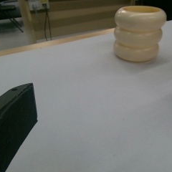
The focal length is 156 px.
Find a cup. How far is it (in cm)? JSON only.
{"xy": [139, 33], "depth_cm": 30.2}
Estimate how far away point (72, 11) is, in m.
1.534
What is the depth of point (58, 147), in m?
0.175
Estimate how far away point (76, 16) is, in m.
1.582
